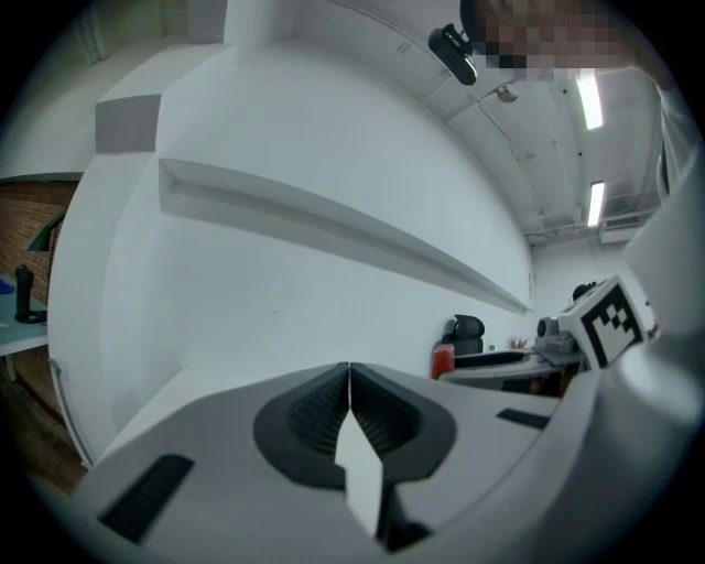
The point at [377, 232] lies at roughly 0.790 meters from the camera.
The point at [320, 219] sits 0.712 meters from the camera.
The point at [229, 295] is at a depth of 0.530 meters.
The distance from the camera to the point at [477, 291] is 1.354 meters.
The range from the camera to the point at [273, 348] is 0.586 meters.
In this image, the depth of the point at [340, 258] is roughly 0.746 meters.
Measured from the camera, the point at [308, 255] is 0.680 meters away.
